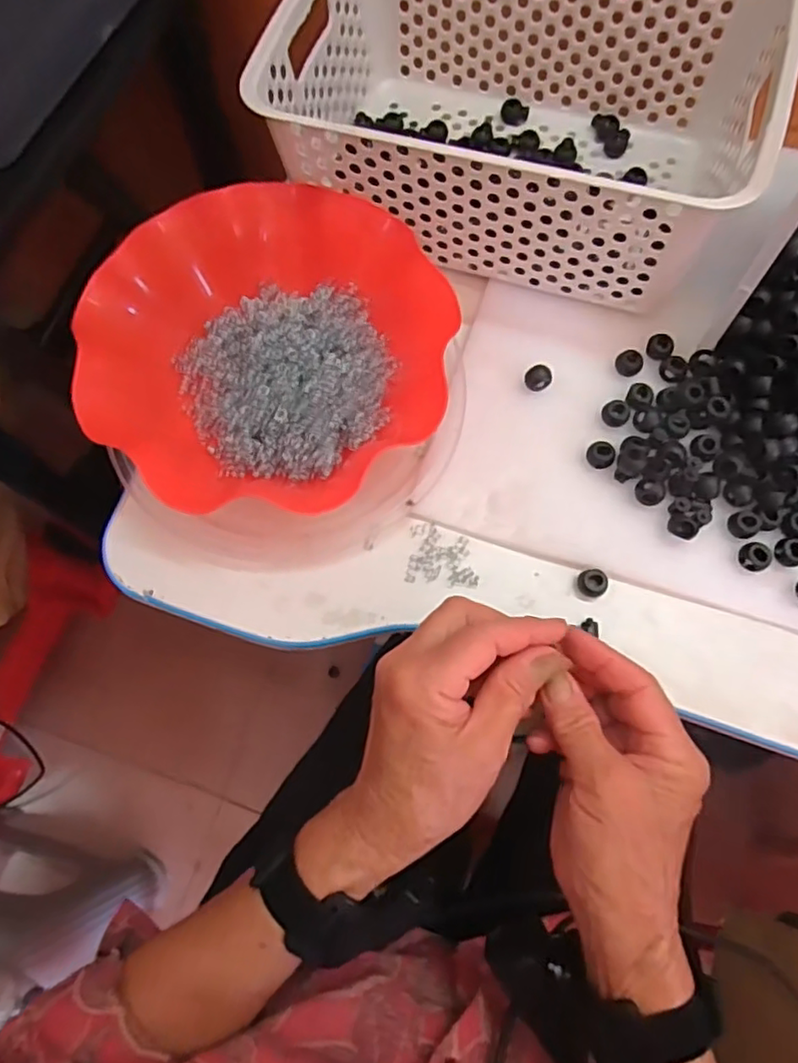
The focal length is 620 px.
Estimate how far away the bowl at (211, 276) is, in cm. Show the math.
Edge pixels: (71, 323), (461, 323)
Physical size ≈ 25.1 cm
Size in pixels = 461 − 71 = 390 px
Distance from the camera = focal length × physical size ÷ size in pixels = 620 × 25.1 ÷ 390 = 39.9 cm
